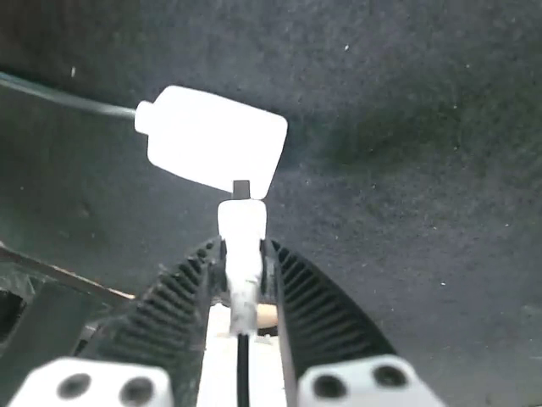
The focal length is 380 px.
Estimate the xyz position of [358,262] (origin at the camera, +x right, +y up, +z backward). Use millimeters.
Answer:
(48, -34, -202)

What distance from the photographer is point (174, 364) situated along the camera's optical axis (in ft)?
0.262

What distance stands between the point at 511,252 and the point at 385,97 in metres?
0.110

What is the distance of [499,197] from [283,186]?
9.3cm

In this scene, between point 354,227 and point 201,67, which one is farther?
point 354,227

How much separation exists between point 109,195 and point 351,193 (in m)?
0.113

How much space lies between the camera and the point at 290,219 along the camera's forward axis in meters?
0.184

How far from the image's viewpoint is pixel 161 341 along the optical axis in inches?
3.39

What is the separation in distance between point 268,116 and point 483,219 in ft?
0.359

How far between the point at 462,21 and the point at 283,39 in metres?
0.056

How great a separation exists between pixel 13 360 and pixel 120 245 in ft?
0.262

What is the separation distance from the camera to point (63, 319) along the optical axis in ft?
0.740

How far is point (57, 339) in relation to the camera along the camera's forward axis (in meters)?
0.218

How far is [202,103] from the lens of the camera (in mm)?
143

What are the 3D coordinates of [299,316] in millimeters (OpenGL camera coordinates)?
(8, -29, -94)

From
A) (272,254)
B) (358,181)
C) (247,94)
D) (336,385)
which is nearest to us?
(336,385)

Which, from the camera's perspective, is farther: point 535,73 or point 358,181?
point 358,181

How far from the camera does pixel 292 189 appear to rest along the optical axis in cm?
17.2

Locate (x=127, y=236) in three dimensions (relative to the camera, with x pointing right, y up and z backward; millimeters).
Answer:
(-73, -21, -203)

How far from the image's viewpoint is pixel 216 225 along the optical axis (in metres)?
0.192

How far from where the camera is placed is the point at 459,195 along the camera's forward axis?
16.7 centimetres

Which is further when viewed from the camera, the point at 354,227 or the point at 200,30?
the point at 354,227

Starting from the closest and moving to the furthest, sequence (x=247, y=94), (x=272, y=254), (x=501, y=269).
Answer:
1. (x=272, y=254)
2. (x=247, y=94)
3. (x=501, y=269)
